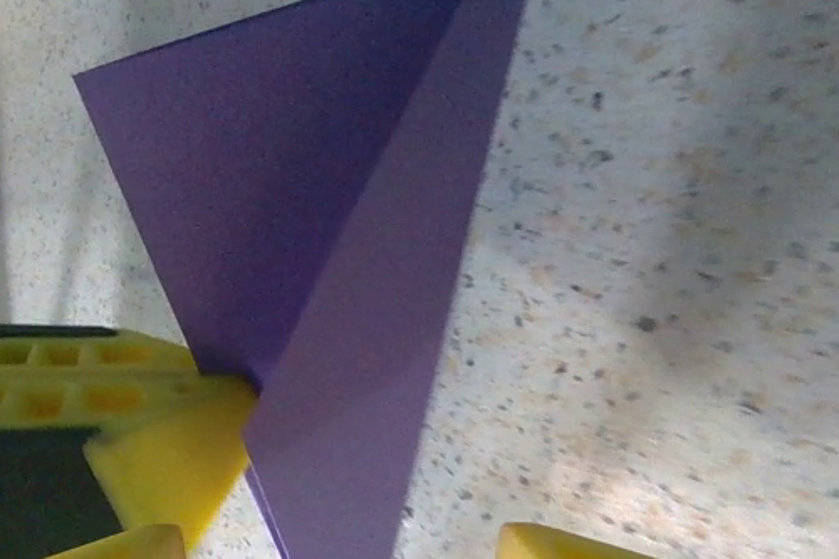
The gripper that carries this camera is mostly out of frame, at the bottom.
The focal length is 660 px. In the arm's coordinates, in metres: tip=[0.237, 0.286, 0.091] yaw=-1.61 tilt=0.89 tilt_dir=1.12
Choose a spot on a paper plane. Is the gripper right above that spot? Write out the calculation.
Paper plane: at (328, 240)
Where the gripper would land: (614, 431)
Gap right in the picture ≈ -0.027 m
Gap up in the picture ≈ 0.044 m
Picture right, in the arm's axes = (cos(yaw), sin(yaw)) = (cos(-1.61), sin(-1.61)) = (-0.039, -0.999)
Picture up, in the arm's axes = (-sin(yaw), cos(yaw)) = (0.999, -0.039)
Move = gap right · picture right + gap up · picture up = -0.027 · (-0.039, -0.999) + 0.044 · (0.999, -0.039) = (0.045, 0.025) m
Goal = tip + move = (0.237, 0.286) + (0.045, 0.025) = (0.282, 0.311) m
Length of the move = √(0.045² + 0.025²) = 0.051 m
Lined up (within 0.02 m)? 0.051 ≥ 0.02, so no
